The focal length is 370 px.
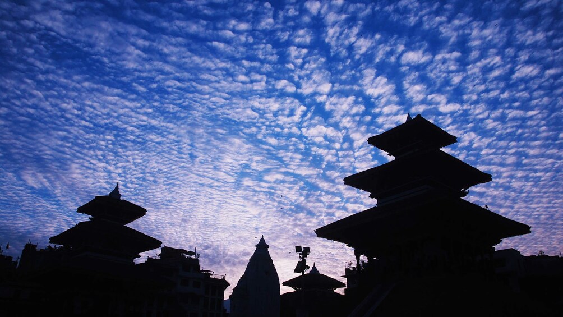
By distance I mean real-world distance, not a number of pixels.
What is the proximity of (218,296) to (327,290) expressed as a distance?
21549mm

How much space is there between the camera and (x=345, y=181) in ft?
76.4

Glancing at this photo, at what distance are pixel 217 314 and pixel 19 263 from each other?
31.2 m

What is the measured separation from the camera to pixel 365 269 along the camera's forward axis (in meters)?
20.9

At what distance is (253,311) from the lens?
49.0 feet

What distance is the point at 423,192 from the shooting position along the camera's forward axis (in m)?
18.0

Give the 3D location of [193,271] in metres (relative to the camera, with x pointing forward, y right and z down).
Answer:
(58.56, -14.06, 17.94)

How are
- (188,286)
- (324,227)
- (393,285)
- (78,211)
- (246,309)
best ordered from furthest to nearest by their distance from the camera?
(188,286), (78,211), (324,227), (393,285), (246,309)

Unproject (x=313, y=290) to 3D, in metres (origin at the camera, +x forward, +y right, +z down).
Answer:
(47.25, 4.14, 16.93)

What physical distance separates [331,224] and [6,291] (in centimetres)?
3656

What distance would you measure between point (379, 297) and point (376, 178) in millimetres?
7309

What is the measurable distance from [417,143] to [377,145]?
293cm

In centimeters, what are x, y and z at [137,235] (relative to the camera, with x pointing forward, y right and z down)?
(3164, -1237, 666)

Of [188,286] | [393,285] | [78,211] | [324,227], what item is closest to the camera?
[393,285]

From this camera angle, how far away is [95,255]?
1153 inches

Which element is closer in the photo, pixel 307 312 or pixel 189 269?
pixel 307 312

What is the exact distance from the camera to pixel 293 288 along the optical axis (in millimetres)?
49312

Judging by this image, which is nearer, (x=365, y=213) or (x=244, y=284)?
(x=244, y=284)

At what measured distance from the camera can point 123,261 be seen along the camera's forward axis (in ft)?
101

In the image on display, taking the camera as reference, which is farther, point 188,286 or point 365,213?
point 188,286

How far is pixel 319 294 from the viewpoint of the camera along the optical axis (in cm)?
4722

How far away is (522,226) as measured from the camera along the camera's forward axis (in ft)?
63.2

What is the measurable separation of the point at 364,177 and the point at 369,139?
124 inches
